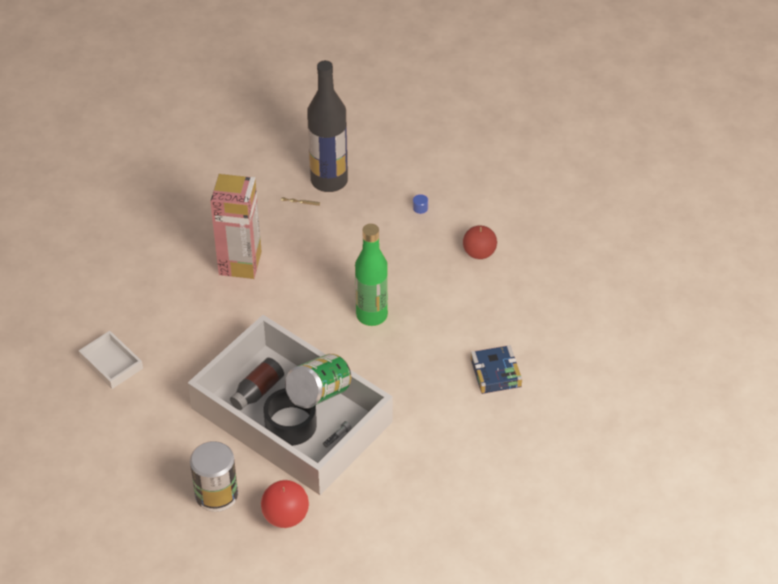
Along its longest axis, the can seen at column 318, row 380 measures 0.12 meters.
Edge to edge, the box seen at column 236, row 225 spans 0.09 meters.
In reality, the can seen at column 318, row 380 is 0.07 meters wide.
